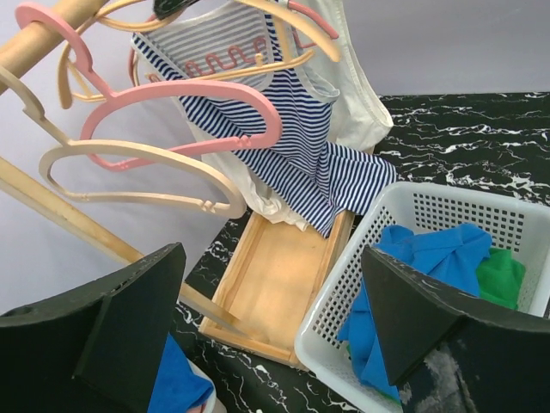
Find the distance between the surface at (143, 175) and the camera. 726 mm
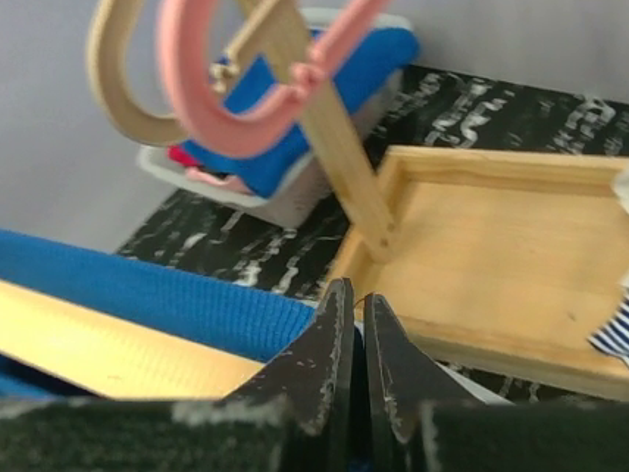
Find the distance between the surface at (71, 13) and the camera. 777 mm
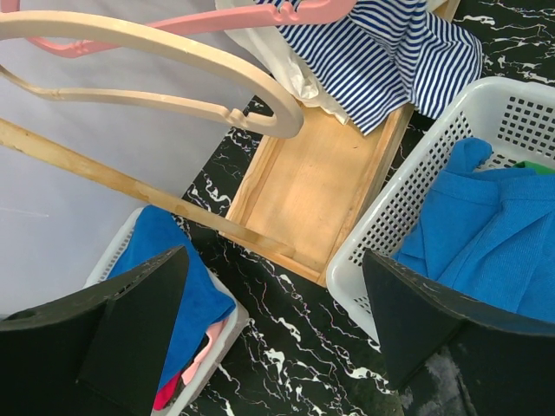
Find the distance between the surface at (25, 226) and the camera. 582 mm
